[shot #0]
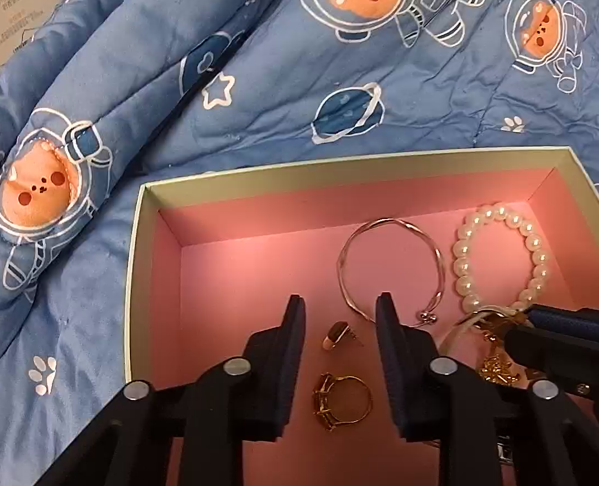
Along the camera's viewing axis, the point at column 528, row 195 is 16cm out.
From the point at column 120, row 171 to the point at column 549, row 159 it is 22cm.
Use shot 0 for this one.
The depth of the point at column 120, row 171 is 15cm.
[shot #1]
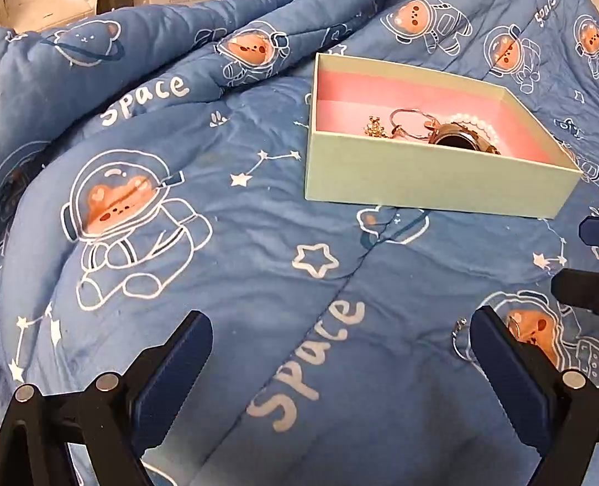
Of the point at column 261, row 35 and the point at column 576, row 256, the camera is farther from the point at column 261, row 35.
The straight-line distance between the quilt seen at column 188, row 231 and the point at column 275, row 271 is 5cm.
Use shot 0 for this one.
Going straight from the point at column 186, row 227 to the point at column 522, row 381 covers 16cm.
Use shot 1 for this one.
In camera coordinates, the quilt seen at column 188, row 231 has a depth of 17cm.
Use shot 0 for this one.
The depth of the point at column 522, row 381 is 11cm.
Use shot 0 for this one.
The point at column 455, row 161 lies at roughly 13cm from the camera.
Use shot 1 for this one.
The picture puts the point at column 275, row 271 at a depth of 16cm.
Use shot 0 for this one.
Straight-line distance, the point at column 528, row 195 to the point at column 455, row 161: 7cm.
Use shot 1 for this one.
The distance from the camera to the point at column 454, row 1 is 29cm.
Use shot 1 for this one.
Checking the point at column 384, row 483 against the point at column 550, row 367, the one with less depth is the point at column 550, row 367.
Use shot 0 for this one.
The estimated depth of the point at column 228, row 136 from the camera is 18cm.
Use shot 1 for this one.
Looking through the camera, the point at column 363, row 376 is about 13cm away.
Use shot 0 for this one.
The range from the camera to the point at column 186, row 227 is 14cm.
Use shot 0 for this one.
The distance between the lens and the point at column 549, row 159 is 13cm.
